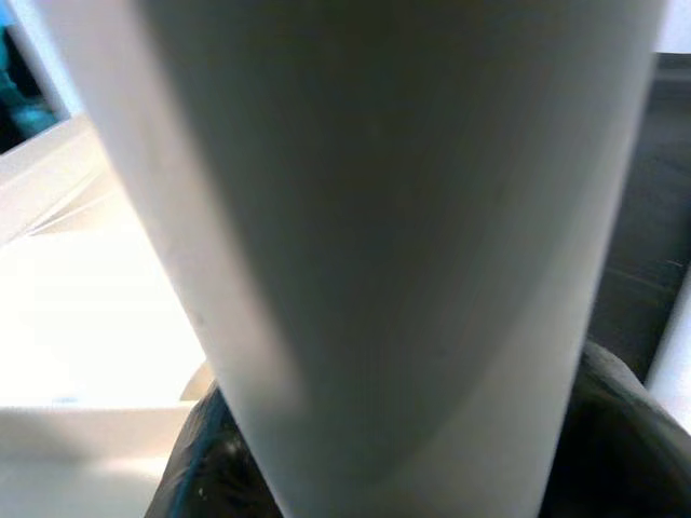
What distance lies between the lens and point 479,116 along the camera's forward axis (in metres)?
0.04

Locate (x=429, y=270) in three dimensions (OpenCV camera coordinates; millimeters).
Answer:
(9, 2, 48)

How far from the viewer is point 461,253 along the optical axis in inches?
1.90

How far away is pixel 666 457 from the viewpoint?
0.06 meters

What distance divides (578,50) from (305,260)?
4.5 centimetres

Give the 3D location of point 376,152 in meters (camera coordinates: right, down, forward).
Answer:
(0.003, -0.010, 0.042)

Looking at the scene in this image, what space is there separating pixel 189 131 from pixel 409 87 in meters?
0.02

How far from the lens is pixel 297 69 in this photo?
4.1 centimetres

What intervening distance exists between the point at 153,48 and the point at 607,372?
7.5 centimetres

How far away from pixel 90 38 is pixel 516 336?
0.222 feet

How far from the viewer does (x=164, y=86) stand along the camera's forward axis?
0.157 ft

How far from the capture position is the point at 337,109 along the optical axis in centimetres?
4.1

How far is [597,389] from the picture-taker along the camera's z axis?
0.210 ft

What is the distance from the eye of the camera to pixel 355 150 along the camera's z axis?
42 mm

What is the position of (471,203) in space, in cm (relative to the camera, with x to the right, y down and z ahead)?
(1.3, -0.5, 4.7)

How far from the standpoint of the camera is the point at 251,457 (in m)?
0.06

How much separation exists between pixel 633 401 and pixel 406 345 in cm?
3.6

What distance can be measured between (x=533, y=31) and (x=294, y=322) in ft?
0.13
